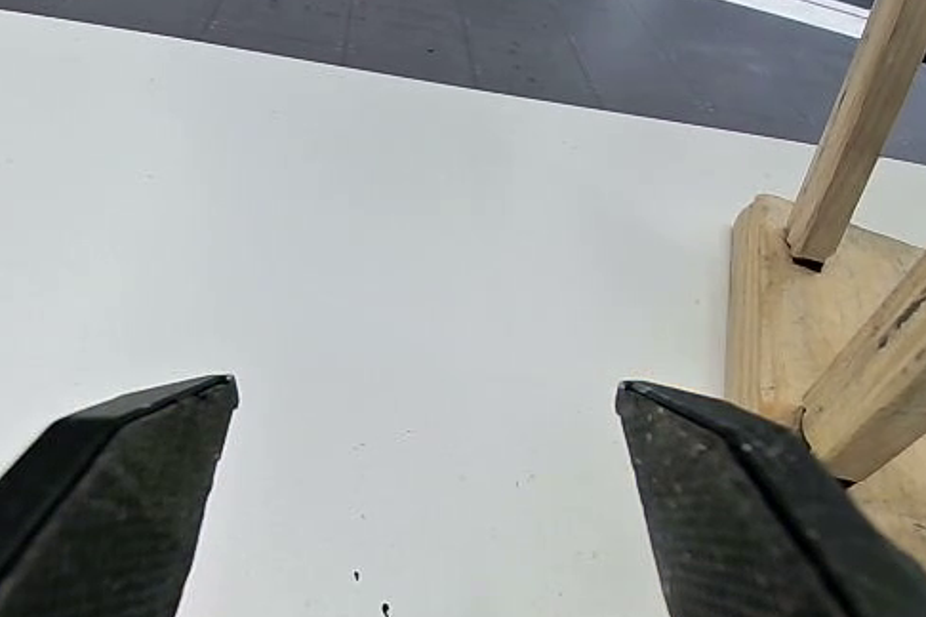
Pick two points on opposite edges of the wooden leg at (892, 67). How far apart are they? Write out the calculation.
Physical size ≈ 2.5 cm
Edge pixels: (856, 53), (912, 76)
Size in pixels = √((912 - 856)² + (76 - 53)²) = 61 px
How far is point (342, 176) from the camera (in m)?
0.32
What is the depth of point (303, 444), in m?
0.21
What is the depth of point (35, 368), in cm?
21.0
